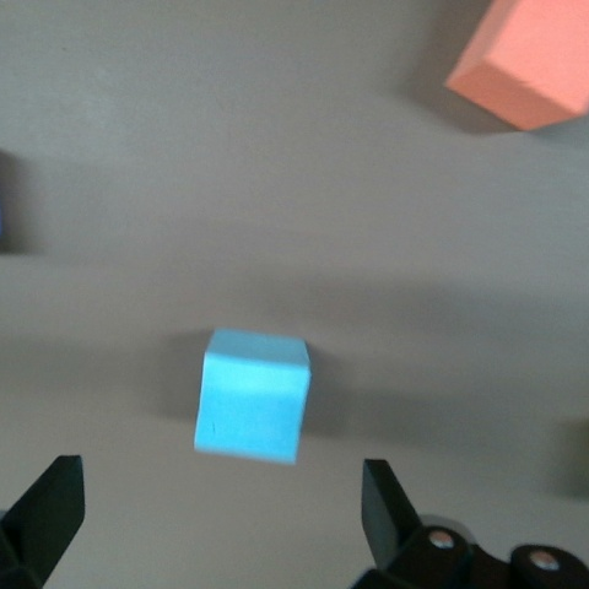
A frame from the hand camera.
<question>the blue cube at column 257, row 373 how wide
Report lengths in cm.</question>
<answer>6.1</answer>
